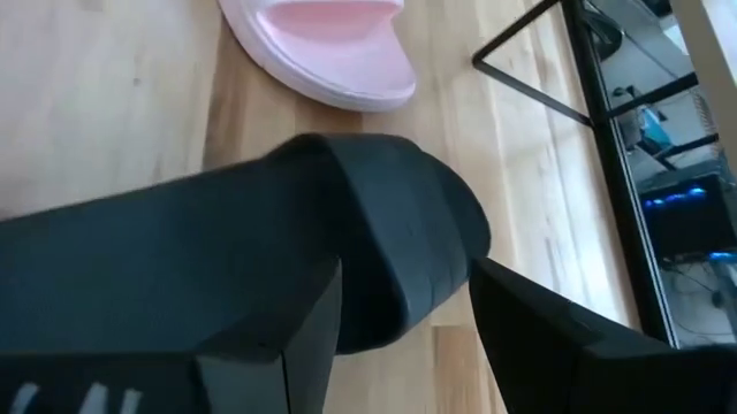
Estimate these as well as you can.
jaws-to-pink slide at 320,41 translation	0.042 metres to the left / 0.069 metres up / 0.127 metres forward.
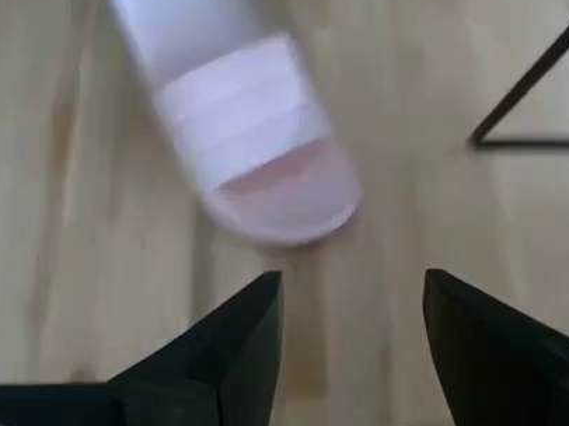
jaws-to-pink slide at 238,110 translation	0.059 metres to the left / 0.016 metres up / 0.186 metres forward.
